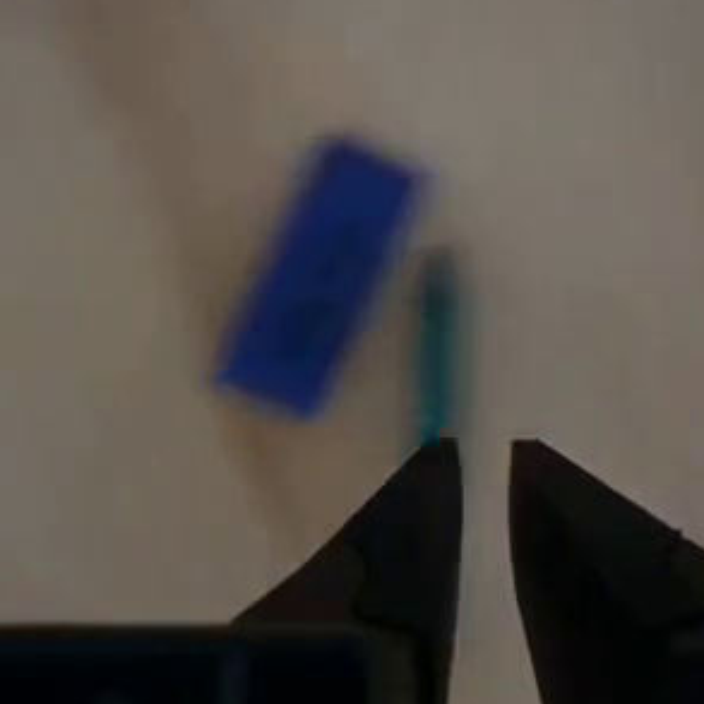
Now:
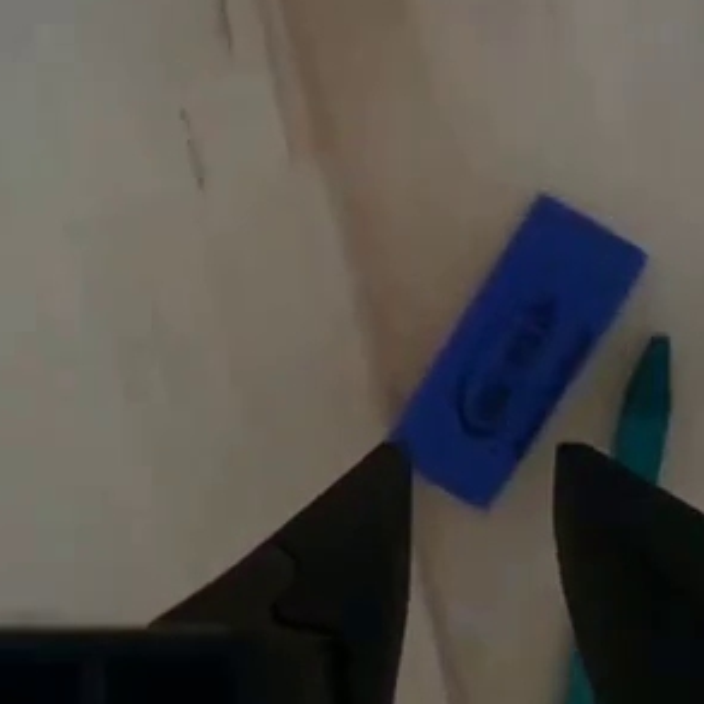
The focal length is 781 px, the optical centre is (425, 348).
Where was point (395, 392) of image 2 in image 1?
[220, 326]
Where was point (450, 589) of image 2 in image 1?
[291, 499]
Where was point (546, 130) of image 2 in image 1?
[330, 82]
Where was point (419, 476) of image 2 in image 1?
[251, 400]
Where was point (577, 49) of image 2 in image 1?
[349, 10]
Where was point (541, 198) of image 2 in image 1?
[334, 146]
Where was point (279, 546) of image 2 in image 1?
on the gripper
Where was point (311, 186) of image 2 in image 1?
[121, 145]
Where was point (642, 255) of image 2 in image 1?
[422, 183]
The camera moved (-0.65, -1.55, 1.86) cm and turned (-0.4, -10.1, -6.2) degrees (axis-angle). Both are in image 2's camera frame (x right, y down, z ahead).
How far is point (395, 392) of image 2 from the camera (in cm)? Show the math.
Match in image 1: (220, 326)
Lens distortion: small
Corrected for the turn = (220, 326) rotated by (0.4, 10.1, 6.2) degrees = (365, 307)
Parallax in y = 307 - 392 = -85 px
Pixels from centre = 307 - 348 = -41 px
Depth = (focal length * move down - pixels from centre * move ahead) / parallax = (781 * (-1.55) - (-41) * 1.86) / (-85) = (-1210.55 - (-76.26)) / (-85) = -1134.29 / (-85) = 13.3 cm
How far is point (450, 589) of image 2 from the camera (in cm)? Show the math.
Match in image 1: (291, 499)
Lens distortion: small
Corrected for the turn = (291, 499) rotated by (0.4, 10.1, 6.2) degrees = (415, 483)
Parallax in y = 483 - 589 = -106 px
Pixels from centre = 483 - 348 = 135 px
Depth = (focal length * move down - pixels from centre * move ahead) / parallax = (781 * (-1.55) - 135 * 1.86) / (-106) = (-1210.55 - 251.1) / (-106) = -1461.65 / (-106) = 13.8 cm
